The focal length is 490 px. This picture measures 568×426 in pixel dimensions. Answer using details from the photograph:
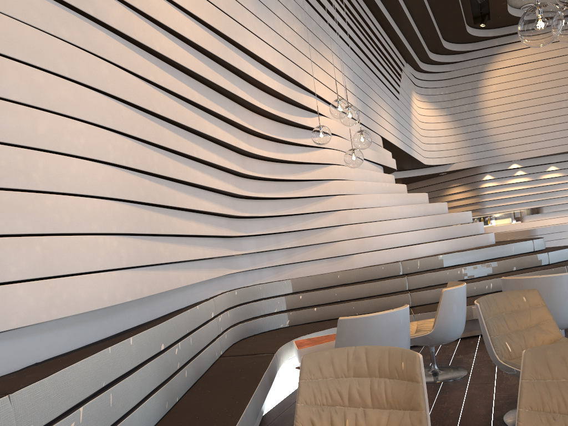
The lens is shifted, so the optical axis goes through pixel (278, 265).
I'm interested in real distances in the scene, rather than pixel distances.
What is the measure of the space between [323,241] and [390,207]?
1.22 meters

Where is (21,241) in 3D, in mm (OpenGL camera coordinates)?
(-1010, 98, -1923)

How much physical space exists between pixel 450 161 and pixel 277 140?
911cm

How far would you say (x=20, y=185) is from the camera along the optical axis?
1.95m

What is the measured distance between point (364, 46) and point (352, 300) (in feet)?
14.2

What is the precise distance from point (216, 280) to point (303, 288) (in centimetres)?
133

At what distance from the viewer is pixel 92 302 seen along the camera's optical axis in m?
2.26

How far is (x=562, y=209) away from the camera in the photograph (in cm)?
1345

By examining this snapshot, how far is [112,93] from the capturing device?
255cm

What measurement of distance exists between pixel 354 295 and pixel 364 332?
262 cm

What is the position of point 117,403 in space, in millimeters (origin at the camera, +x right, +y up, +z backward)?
(-747, -639, -2269)

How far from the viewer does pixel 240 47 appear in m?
3.91

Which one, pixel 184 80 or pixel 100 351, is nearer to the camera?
pixel 100 351

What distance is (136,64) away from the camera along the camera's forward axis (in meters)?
2.77

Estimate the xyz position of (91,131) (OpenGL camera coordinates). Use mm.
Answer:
(-908, 653, -2379)

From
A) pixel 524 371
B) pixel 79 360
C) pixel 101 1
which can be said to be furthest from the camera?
pixel 101 1

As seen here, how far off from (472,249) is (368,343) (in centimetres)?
393

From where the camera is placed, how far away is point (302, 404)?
2.16 meters

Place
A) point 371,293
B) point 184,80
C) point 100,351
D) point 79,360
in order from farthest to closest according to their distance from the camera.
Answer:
point 371,293
point 184,80
point 100,351
point 79,360

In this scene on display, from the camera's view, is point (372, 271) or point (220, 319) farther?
point (372, 271)

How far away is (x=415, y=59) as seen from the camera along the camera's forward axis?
11386 mm

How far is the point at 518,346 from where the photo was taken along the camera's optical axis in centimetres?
311

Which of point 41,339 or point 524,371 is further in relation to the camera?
point 41,339
